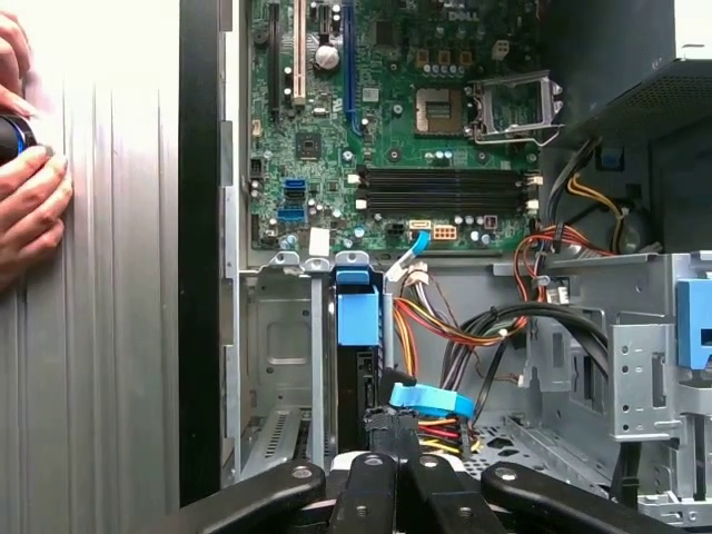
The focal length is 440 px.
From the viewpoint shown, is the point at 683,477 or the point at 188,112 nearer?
the point at 188,112

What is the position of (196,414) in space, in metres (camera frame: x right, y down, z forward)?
(-0.074, 0.066, 0.204)

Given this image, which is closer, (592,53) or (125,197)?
(592,53)

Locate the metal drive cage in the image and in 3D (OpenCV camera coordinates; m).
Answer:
(278, 367), at (-0.066, 0.082, 0.378)

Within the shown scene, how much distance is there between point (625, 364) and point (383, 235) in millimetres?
201

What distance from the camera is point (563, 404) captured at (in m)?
0.347

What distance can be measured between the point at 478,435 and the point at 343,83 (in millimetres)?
315

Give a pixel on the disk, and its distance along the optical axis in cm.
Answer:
(358, 389), 23.0 cm

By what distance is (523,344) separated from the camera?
0.386 meters

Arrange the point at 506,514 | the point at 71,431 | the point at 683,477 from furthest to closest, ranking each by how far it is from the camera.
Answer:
the point at 71,431, the point at 683,477, the point at 506,514

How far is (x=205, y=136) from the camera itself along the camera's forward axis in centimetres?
20.7

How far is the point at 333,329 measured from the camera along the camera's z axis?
23.3 cm

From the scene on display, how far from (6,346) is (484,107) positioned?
1.481 ft

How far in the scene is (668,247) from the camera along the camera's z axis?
0.376m

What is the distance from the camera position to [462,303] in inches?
15.24

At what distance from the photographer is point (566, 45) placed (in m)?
0.345

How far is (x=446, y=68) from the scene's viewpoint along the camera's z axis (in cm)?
37.3

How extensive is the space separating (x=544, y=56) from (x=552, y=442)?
1.061 ft

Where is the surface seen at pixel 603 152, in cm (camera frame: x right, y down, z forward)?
(22.4, -10.8, 39.3)
